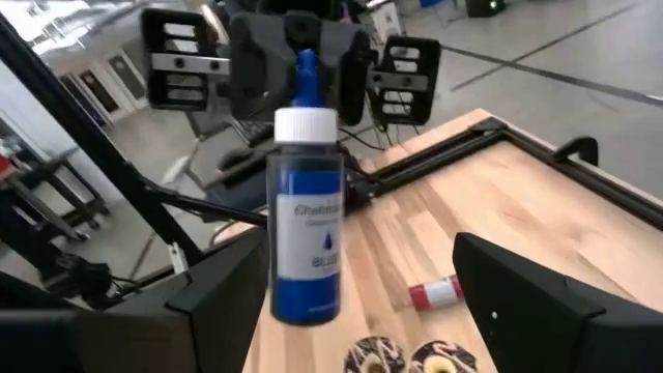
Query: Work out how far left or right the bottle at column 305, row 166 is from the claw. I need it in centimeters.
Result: Left by 2.1 centimeters
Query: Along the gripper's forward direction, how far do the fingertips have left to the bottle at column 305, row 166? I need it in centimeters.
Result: 2.7 centimeters
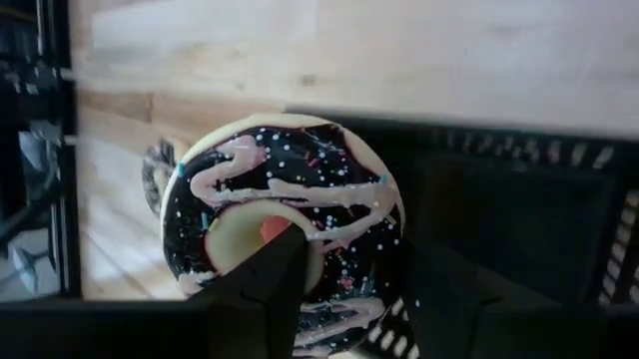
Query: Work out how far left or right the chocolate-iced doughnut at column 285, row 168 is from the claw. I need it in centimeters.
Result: Left by 2.0 centimeters
